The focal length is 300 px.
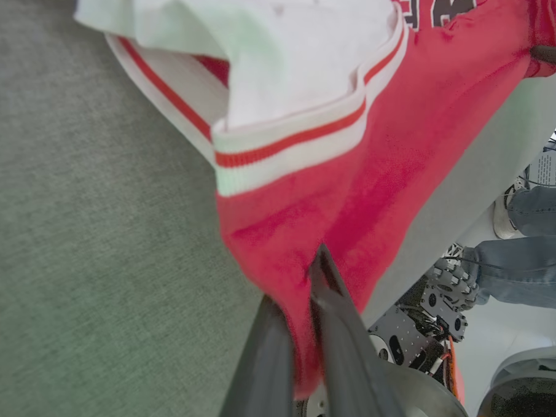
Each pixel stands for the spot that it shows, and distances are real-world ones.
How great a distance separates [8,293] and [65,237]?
23mm

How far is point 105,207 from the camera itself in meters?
0.113

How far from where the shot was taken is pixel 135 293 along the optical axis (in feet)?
0.394

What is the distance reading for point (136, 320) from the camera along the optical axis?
0.398 ft

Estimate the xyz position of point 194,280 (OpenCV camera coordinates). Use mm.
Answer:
(-35, 30, 131)

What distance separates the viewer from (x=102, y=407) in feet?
0.393

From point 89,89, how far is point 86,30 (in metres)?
0.021

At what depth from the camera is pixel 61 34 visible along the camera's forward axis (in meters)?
0.105

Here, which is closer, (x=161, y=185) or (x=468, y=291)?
(x=161, y=185)

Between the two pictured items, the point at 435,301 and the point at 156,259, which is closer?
the point at 156,259

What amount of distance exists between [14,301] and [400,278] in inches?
8.05

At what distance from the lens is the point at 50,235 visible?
10.6cm

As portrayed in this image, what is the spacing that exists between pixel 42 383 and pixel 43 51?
112mm

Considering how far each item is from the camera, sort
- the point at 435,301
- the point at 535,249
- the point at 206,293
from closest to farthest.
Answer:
the point at 206,293 → the point at 435,301 → the point at 535,249

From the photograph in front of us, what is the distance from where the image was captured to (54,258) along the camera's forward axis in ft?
0.351

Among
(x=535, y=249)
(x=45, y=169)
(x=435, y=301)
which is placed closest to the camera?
(x=45, y=169)

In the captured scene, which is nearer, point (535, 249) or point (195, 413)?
point (195, 413)

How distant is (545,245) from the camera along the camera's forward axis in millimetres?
662

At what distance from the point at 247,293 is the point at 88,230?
6.9cm

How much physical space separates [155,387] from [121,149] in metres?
0.096

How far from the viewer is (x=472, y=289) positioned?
0.540m

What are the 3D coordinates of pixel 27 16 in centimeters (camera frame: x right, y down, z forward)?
(-8.2, -6.3, 10.1)

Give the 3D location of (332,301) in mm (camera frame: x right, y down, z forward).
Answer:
(14, 23, 75)
